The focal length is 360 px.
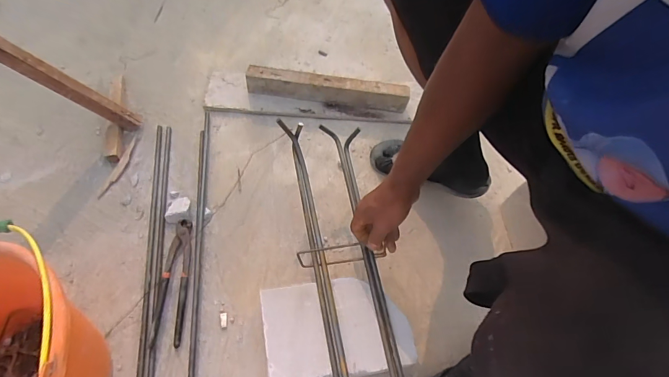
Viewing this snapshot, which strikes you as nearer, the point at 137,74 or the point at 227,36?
the point at 137,74

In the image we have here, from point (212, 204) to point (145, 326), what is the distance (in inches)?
10.03

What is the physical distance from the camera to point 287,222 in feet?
2.559

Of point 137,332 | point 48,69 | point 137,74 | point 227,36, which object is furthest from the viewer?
point 227,36

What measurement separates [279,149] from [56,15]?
2.671 ft

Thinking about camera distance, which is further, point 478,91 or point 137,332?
point 137,332

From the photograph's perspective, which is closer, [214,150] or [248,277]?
[248,277]

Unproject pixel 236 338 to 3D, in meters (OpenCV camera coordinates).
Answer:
(-0.171, 0.261, 0.626)

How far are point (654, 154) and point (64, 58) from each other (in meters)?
1.256

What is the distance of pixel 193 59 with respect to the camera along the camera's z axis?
1015 mm

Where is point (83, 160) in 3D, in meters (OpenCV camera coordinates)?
(-0.553, -0.062, 0.792)

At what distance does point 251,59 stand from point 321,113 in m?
0.285

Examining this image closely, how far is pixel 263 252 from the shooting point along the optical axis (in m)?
0.731

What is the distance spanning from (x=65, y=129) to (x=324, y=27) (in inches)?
29.04

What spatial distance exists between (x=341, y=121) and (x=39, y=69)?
62.4 centimetres

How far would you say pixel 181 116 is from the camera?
89.6 cm

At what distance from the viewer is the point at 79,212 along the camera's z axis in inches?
28.74

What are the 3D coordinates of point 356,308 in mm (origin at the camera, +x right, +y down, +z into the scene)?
(35, 193, 578)

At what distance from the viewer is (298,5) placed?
1.133 meters

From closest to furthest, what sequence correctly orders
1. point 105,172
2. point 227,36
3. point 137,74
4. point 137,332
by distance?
point 137,332, point 105,172, point 137,74, point 227,36

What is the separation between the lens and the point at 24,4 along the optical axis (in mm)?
1022

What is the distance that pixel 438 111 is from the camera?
411 millimetres

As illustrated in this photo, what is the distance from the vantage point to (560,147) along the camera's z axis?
31.7 cm
